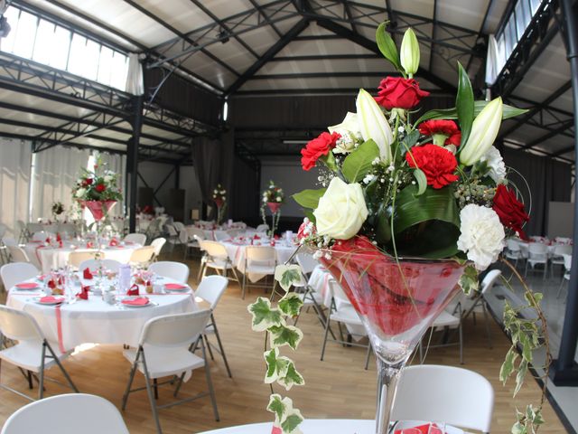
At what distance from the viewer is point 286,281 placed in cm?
82

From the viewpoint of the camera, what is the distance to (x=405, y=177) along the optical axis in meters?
0.87

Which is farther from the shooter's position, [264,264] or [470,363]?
[264,264]

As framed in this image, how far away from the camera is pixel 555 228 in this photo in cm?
1406

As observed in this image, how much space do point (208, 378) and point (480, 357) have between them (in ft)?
9.72

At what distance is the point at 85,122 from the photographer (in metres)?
11.4

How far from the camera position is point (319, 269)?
546 cm

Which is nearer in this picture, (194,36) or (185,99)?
(194,36)

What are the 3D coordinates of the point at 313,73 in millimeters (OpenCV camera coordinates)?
(685, -3949, 12672)

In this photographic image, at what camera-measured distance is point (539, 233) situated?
1456 cm

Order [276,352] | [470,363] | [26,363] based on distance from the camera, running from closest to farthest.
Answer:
[276,352], [26,363], [470,363]

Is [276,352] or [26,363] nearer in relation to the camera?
[276,352]

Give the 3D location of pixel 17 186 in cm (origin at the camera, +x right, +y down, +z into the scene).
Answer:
(-699, -78, 1184)

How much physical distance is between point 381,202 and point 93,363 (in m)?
4.04

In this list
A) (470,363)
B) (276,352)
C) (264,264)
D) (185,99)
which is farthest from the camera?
(185,99)

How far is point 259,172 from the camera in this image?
725 inches

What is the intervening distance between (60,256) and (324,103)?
352 inches

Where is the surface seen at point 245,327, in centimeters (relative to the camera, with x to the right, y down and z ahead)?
(-52, 132, 548)

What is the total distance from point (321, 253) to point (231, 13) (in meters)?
9.82

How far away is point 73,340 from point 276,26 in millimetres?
9482

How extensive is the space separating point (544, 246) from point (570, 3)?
6727 mm

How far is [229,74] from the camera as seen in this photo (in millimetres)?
13000

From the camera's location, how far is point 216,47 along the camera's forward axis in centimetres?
1109
